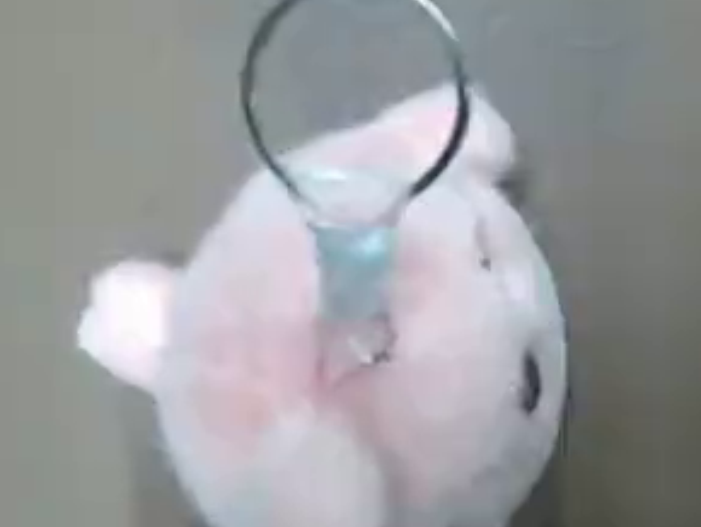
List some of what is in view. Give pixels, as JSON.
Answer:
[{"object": "pink doll", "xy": [349, 412]}, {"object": "metal ring", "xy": [356, 85]}]

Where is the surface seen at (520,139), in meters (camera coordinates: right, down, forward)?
(0.038, -0.028, 0.209)

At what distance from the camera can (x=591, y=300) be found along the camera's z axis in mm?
204

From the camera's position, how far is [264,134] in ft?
0.706

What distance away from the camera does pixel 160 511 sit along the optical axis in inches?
8.39

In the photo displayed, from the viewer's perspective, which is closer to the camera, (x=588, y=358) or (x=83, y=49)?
(x=588, y=358)

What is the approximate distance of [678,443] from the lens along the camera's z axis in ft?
0.653

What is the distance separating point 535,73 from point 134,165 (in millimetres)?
95

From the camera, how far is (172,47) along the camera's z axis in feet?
0.727

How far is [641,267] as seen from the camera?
20.3cm

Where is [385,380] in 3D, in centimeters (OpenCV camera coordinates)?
(0.5, 1.8, 14.0)

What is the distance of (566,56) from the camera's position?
209 millimetres

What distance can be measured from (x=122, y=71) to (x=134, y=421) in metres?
0.081

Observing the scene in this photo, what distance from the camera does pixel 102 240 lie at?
0.722 ft

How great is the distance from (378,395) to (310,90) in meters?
0.098

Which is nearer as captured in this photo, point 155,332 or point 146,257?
point 155,332

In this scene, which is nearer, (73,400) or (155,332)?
(155,332)

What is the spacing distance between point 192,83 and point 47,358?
7.2 centimetres
